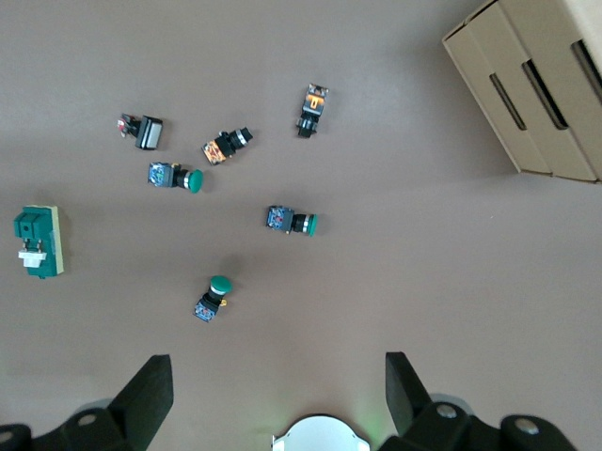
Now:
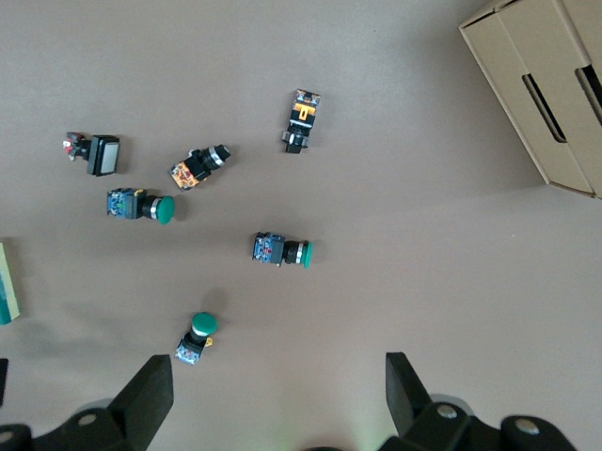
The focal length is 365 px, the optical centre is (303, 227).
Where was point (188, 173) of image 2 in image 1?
[217, 150]
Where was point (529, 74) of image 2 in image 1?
[494, 73]
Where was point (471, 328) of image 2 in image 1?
[456, 302]
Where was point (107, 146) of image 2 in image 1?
[153, 126]
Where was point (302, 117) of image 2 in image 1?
[313, 106]
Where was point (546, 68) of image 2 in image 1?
[504, 65]
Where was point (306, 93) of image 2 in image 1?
[316, 87]
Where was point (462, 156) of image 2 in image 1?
[446, 145]
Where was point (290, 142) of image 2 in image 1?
[302, 126]
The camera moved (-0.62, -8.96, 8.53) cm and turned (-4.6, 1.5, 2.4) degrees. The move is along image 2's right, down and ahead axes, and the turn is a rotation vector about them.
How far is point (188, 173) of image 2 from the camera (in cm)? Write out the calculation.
Same point in image 1: (217, 150)
Lens distortion: small
With the camera's turn undone = (217, 150) rotated by (4.6, -1.5, -2.4) degrees = (201, 122)
Shift in y = 122 - 173 = -51 px
Pixels from centre = 122 - 227 = -105 px
Depth = (focal length × move down - pixels from centre × move ahead) / shift = (365 × (-8.96) - (-105) × 8.53) / (-51) = (-3270.4 - (-895.65)) / (-51) = -2374.75 / (-51) = 46.6 cm
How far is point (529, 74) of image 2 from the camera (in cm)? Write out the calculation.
Same point in image 1: (494, 73)
Lens distortion: small
With the camera's turn undone = (494, 73) rotated by (4.6, -1.5, -2.4) degrees = (482, 32)
Shift in x = 482 - 529 = -47 px
Pixels from centre = 482 - 303 = 179 px
Depth = (focal length × move right - pixels from centre × move ahead) / shift = (365 × (-0.62) - 179 × 8.53) / (-47) = (-226.3 - 1526.87) / (-47) = -1753.17 / (-47) = 37.3 cm
